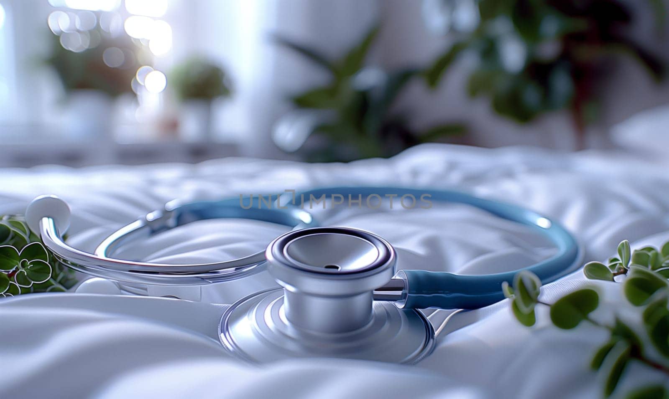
[request] What's the physical length of the metal chest piece at pixel (327,304)? Answer in cm. A rough figure will do. Just the number.
[reply] 5
[request] Given the small round leaf at pixel (574,308) and the green leaf at pixel (306,53), return the one closer to the camera.
[reply] small round leaf
[request] dist the blue tubing at pixel (461,283) to the green leaf at pixel (306,53)? Answer in cm. A rough figure will do. Just the number.
[reply] 86
[request] depth from camera for the metal chest piece at pixel (327,304)
Answer in cm. A rough figure will do. Just the number.
[reply] 16
[request] What depth would a depth sensor at the camera report for the blue tubing? Answer in cm. A rough figure will do. Just the number.
[reply] 19
